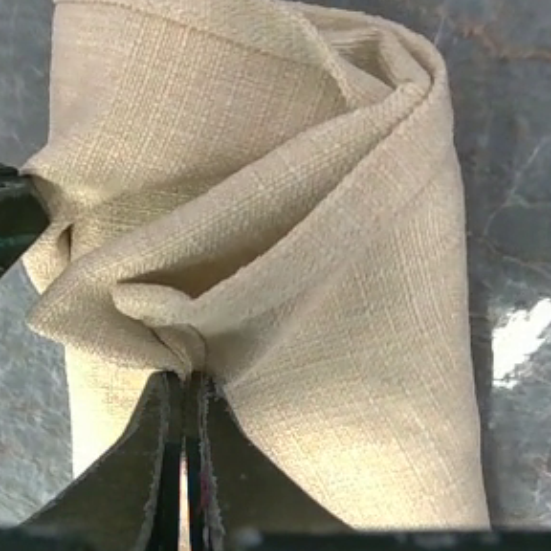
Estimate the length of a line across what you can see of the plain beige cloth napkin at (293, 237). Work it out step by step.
Actual size ≈ 8.1 cm
Edge pixels: (38, 242), (463, 234)
Apparent size = √((463 - 38)² + (242 - 234)²) = 425 px
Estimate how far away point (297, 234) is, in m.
0.12
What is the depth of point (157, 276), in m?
0.13
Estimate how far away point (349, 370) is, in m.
0.14
